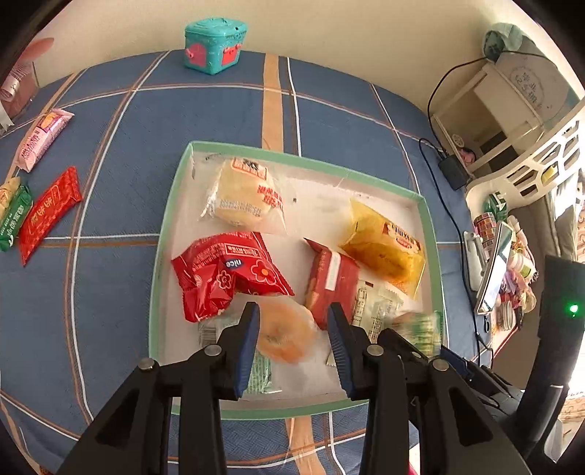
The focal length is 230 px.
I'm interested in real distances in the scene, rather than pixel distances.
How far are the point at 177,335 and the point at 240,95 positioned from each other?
0.295 meters

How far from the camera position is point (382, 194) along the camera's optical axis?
259 mm

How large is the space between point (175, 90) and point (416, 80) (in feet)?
1.795

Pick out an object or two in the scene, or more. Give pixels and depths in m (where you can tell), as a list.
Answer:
- green-rimmed white tray [300,162]: 0.215 m
- teal box [214,45]
- white bun [241,197]: 0.154 m
- blurred yellow jelly cup [285,335]

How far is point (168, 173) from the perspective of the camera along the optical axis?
0.191m

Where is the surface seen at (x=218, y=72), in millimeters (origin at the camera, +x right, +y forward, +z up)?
(-114, 254, 279)

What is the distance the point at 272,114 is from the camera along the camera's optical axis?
0.250 m

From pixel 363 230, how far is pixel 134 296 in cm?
21.3

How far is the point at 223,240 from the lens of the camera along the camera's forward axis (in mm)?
151

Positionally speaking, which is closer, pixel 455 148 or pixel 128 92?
pixel 128 92

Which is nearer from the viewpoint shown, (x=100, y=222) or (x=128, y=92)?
(x=100, y=222)

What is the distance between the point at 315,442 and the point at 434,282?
226mm

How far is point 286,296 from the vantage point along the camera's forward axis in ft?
0.503

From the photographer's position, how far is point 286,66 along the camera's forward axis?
30.7cm

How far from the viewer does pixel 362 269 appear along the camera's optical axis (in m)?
0.222

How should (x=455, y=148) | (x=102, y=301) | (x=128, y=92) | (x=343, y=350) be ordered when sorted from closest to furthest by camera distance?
1. (x=343, y=350)
2. (x=102, y=301)
3. (x=128, y=92)
4. (x=455, y=148)

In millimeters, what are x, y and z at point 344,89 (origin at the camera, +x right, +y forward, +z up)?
(100, 332, 302)

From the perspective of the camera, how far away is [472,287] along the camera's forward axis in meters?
0.293
